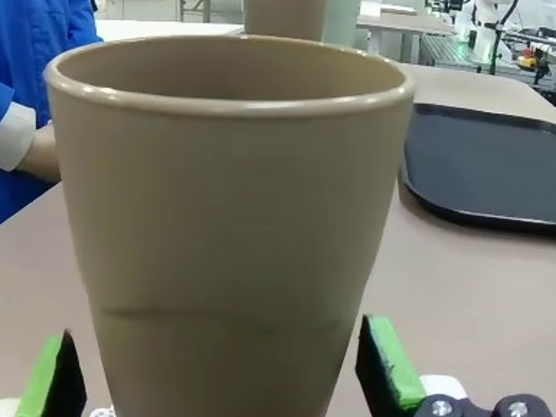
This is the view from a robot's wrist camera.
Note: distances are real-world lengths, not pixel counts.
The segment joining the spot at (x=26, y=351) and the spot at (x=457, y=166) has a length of 422 mm.
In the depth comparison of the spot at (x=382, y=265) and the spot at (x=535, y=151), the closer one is the spot at (x=382, y=265).
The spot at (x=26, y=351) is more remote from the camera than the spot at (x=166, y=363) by 135 mm.
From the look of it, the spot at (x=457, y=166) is 504 mm from the camera.
